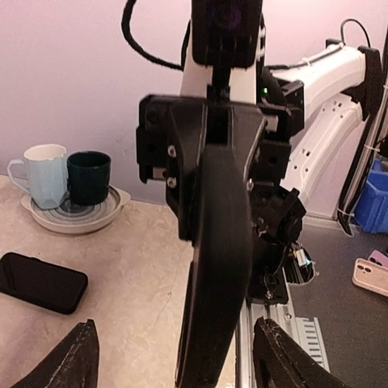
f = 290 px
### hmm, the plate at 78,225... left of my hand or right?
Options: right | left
left

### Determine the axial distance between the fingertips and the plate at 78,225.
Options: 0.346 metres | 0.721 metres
0.346 metres

